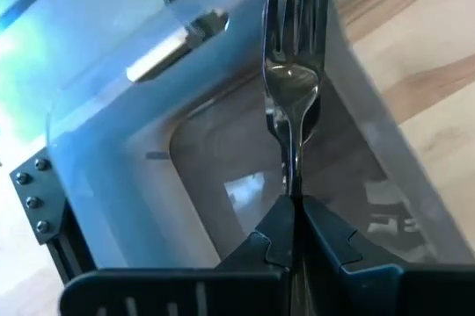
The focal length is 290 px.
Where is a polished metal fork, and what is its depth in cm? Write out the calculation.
Position in the image: (296, 27)
Edges: (266, 95), (316, 98)
Size in pixels = √((316 − 266)² + (98 − 95)²) = 50 px
Real size ≈ 2.0 cm
Distance from the camera = focal length × real size / size in pixels = 290 × 2.0 / 50 = 11.6 cm
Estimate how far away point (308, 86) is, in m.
0.110
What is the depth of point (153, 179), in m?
0.210
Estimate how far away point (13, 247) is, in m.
0.238
